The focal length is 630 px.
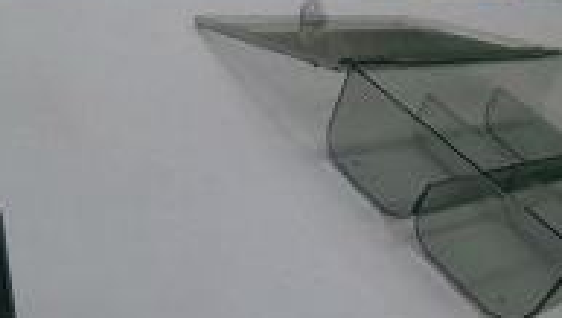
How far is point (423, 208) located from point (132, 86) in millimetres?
145

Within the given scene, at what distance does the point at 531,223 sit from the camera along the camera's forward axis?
0.708 ft

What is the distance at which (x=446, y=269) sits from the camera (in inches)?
9.78

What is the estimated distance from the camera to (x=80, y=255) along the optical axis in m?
0.20

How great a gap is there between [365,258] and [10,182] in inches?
5.28

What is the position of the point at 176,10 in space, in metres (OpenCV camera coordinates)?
(-0.063, -0.088, 0.387)

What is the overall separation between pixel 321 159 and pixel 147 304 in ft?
0.41

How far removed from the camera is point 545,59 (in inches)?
14.48

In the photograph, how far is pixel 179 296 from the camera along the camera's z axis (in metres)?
0.20

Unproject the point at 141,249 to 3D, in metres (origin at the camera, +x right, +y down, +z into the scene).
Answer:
(-0.048, 0.031, 0.212)

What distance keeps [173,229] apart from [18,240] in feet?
0.17

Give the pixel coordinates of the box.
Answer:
(496, 161)

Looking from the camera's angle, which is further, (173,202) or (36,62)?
(36,62)

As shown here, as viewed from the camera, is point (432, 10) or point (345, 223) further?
point (432, 10)

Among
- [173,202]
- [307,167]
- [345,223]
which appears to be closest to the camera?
[173,202]

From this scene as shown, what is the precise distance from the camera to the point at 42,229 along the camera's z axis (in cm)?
20.6

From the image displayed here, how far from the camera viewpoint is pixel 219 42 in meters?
0.37

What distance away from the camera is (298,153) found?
0.29 meters
